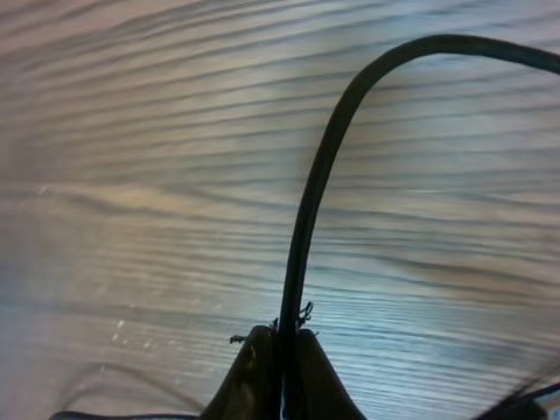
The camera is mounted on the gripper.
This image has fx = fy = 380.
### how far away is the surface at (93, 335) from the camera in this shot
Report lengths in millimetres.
234

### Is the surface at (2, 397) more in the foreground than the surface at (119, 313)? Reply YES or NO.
NO

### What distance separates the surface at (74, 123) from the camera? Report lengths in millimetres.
198

